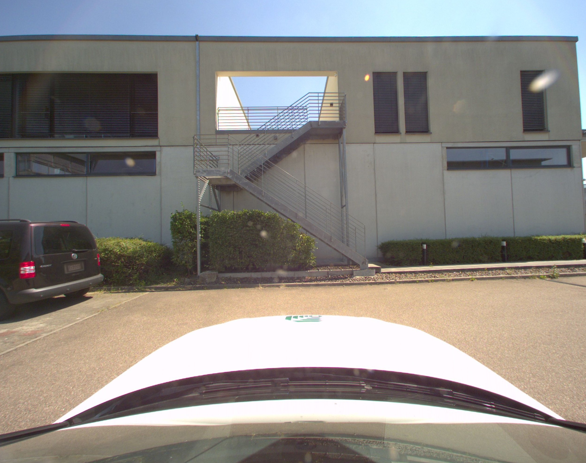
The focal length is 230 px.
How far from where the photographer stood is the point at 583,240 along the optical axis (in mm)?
7921

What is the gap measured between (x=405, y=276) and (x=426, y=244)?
2143 millimetres

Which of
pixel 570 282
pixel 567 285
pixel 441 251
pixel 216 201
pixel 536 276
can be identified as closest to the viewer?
pixel 567 285

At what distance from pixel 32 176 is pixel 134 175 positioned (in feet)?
13.1

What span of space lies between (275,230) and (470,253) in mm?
6978

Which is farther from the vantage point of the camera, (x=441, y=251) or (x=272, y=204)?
(x=441, y=251)

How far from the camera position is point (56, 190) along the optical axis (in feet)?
30.2

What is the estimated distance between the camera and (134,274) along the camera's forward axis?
21.8 feet

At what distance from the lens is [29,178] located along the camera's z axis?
9.23 m

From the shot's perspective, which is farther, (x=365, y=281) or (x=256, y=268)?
(x=256, y=268)

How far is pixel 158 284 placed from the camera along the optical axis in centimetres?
656

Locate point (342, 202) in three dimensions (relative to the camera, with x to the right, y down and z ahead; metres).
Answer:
(1.99, -1.14, 8.94)

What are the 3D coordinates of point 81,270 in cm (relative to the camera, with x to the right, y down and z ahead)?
(-464, 85, 517)

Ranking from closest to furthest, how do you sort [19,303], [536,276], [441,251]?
[19,303] < [536,276] < [441,251]

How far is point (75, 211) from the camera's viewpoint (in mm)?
9197

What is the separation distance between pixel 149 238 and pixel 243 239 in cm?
478

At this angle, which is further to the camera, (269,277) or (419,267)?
(419,267)

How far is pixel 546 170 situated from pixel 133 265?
52.5ft

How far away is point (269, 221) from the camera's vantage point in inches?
267

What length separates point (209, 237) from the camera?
784cm

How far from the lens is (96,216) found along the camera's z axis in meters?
9.17

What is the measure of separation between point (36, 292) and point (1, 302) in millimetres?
519

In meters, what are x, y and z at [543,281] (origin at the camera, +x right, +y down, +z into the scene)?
(6.64, 1.31, 5.78)
